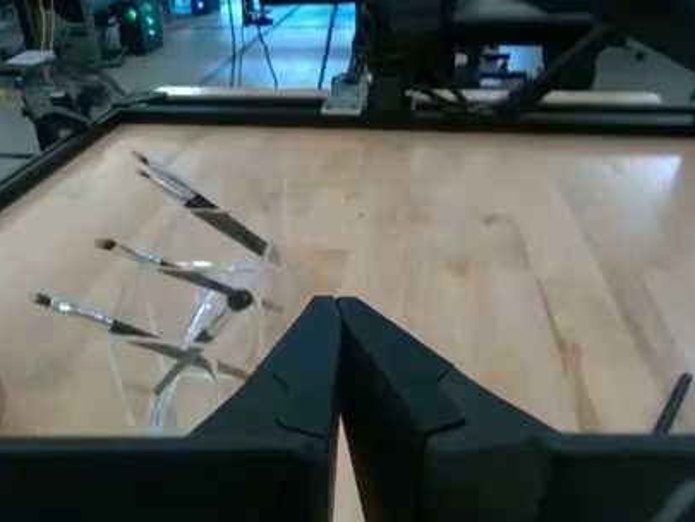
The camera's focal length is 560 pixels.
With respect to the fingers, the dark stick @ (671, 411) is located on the right.
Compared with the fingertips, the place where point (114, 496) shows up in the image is lower.
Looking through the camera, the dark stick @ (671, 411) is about 11.6 in away.
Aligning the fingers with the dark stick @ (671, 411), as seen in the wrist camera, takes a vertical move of 5.6 in down.
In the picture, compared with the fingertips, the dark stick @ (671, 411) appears lower.
